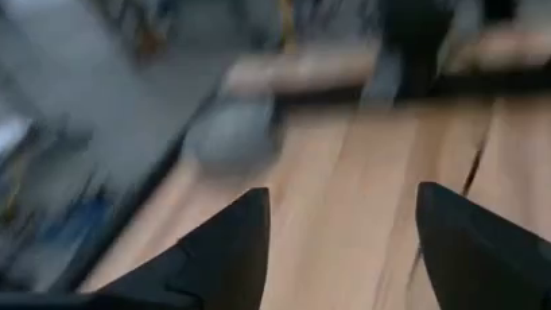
The distance from the camera to the point at column 68, row 209 is 216 centimetres.
Of the point at column 488, row 23 and the point at column 295, row 272, the shallower in depth is the point at column 295, row 272.
Looking through the camera, the point at column 200, row 12 is about 378 centimetres away.
Measured from the camera, the point at column 206, row 85 is 266 centimetres away.
Of the two, the point at column 305, row 139 and the point at column 373, row 198, the farther is the point at column 305, row 139.
